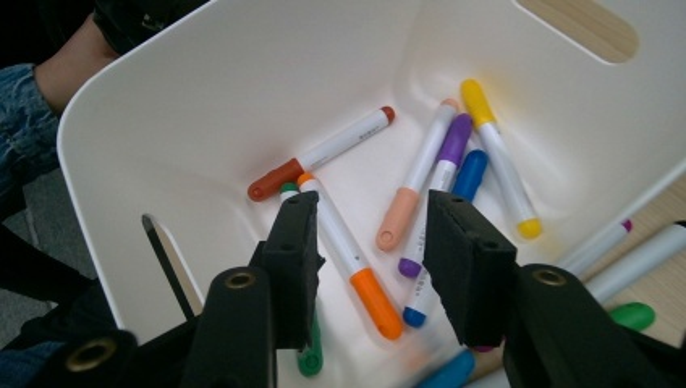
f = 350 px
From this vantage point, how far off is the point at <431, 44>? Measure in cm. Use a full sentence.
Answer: The range from the camera to the point at <431, 44> is 27.0 cm.
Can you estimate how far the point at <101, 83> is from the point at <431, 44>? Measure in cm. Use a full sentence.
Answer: A string stretched from the point at <431, 44> to the point at <101, 83> would measure 22.0 cm.
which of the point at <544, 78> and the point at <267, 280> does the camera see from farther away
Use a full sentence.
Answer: Comparing the point at <267, 280> and the point at <544, 78>, the more distant object is the point at <544, 78>.
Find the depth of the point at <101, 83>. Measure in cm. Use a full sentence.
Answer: The range from the camera to the point at <101, 83> is 16.0 cm.
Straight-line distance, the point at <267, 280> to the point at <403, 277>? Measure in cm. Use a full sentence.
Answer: The point at <267, 280> and the point at <403, 277> are 18.9 cm apart.
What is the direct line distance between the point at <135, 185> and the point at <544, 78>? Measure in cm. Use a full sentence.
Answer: The point at <544, 78> lies at a distance from the point at <135, 185> of about 25.5 cm.
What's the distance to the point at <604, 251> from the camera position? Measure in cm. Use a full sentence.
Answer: The camera sees the point at <604, 251> at a depth of 22.8 cm.
